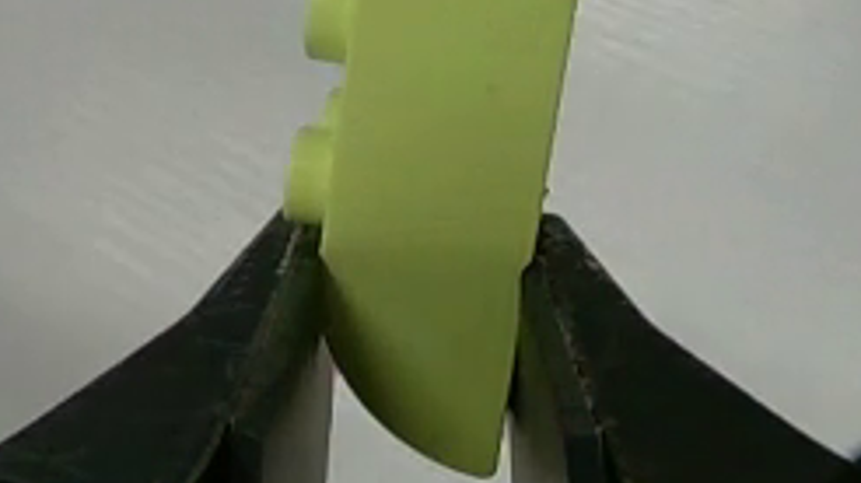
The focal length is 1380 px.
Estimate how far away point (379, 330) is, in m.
0.127
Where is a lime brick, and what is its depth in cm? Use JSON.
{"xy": [439, 159], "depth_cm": 12.2}
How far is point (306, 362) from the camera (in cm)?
12.4
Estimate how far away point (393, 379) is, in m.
0.129
